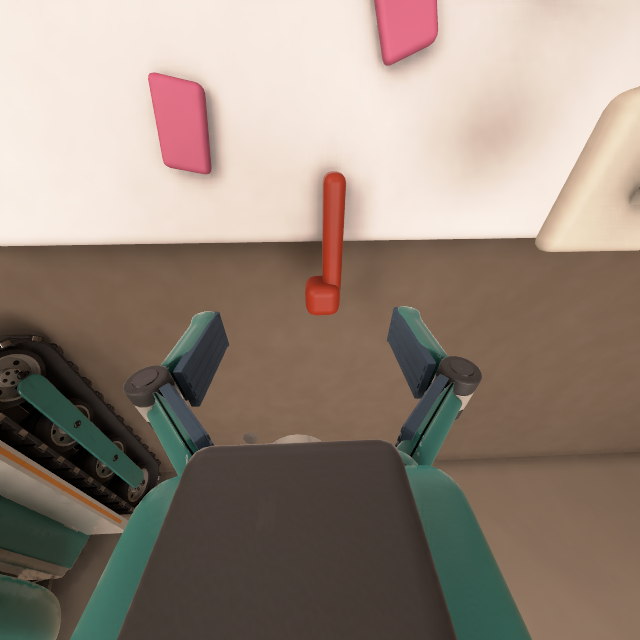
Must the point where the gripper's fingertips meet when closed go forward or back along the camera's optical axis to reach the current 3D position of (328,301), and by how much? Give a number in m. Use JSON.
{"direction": "forward", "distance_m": 0.112}

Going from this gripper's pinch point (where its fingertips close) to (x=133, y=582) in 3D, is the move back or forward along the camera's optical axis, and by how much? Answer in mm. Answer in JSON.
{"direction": "back", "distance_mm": 99}

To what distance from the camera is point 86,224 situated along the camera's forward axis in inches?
9.32

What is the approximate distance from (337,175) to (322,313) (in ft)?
0.43

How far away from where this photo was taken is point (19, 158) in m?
0.20

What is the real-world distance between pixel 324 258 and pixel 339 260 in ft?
0.05

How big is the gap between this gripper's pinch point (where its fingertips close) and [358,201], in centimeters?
16.3

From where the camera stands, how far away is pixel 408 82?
18.5cm

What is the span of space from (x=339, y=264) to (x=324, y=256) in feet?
0.06

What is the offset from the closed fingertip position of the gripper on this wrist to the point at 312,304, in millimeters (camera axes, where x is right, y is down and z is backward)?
(-1, -20, -115)

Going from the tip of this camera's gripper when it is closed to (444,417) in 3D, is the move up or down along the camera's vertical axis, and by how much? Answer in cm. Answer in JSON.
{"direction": "down", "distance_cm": 3.1}

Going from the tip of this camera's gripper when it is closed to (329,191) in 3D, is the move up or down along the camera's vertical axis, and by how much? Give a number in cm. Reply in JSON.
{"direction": "up", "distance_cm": 11.3}

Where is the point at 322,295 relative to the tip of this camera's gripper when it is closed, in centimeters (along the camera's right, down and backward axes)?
(1.0, -2.9, -10.9)

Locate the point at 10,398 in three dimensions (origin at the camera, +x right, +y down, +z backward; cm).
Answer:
(-47.0, 11.9, -35.1)

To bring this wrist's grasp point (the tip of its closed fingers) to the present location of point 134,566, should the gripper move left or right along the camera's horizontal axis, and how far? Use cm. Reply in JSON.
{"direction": "left", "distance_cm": 2.4}

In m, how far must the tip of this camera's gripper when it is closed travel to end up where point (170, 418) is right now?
0.08

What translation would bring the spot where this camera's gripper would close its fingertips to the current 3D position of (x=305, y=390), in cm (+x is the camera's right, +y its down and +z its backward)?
(-2.4, 14.9, -36.4)

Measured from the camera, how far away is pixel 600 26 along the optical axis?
0.17 m

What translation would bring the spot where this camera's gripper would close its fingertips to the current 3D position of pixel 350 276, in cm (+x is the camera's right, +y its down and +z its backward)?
(5.3, -6.9, -21.1)

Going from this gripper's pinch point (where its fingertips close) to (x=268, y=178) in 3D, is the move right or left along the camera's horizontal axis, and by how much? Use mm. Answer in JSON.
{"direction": "left", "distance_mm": 42}
